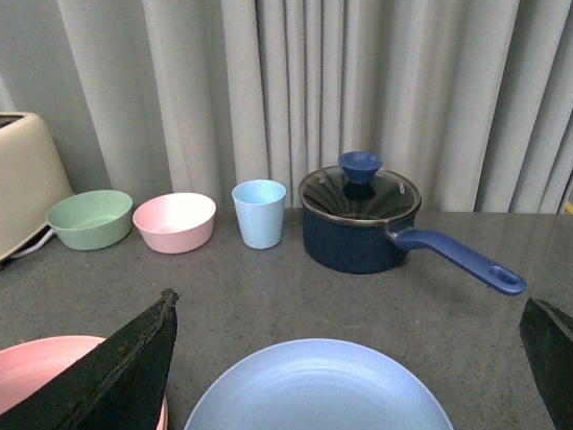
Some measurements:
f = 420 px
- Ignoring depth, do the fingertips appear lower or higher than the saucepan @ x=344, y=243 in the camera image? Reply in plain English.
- In the camera image, the fingertips appear lower than the saucepan @ x=344, y=243.
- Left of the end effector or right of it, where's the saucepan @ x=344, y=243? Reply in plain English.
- For alignment with the saucepan @ x=344, y=243, the direction of travel is right.
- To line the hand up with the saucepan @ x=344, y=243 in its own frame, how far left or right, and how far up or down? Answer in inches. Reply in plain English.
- The in-plane displacement from the gripper axis to the saucepan @ x=344, y=243 amounts to 1.3 inches to the right and 8.9 inches down.
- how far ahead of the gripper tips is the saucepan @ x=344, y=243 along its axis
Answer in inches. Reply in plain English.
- Measured along the approach axis, the fingertips are short of the saucepan @ x=344, y=243 by 14.5 inches.
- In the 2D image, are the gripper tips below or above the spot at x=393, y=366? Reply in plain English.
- In the 2D image, the gripper tips are above the spot at x=393, y=366.
